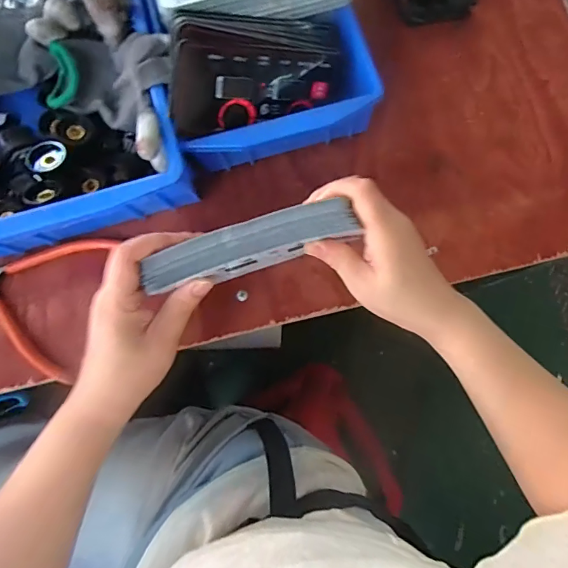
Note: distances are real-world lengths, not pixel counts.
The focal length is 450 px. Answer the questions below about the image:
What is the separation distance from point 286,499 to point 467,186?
0.321 meters

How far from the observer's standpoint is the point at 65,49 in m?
0.387

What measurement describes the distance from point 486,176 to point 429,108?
0.091 metres

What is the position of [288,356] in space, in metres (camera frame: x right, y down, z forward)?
(0.017, 0.163, 1.098)

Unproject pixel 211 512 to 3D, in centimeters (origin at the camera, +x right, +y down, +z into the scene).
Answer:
(-5.6, 18.6, 41.1)

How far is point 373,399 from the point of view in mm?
1079

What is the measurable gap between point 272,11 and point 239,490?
406mm

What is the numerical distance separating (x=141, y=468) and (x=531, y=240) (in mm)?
454

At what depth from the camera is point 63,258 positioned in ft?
1.409

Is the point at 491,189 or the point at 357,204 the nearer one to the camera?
the point at 357,204

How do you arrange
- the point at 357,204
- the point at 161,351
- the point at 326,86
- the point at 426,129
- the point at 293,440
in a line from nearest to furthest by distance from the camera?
the point at 357,204 → the point at 161,351 → the point at 326,86 → the point at 426,129 → the point at 293,440

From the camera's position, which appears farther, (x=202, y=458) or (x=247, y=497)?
(x=202, y=458)

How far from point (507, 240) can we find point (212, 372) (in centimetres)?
80.0

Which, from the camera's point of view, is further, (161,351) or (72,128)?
(72,128)

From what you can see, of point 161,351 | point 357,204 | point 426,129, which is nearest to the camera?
point 357,204

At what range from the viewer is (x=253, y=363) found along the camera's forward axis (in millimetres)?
1077

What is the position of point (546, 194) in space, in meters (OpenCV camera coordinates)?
(0.254, -0.087, 0.393)

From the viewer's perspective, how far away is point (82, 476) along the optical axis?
331 mm

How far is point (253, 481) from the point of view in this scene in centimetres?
43.1

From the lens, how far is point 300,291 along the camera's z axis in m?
0.410

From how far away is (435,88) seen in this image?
0.421 metres

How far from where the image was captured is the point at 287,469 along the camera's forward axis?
422 mm

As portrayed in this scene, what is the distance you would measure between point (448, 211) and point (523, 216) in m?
0.071
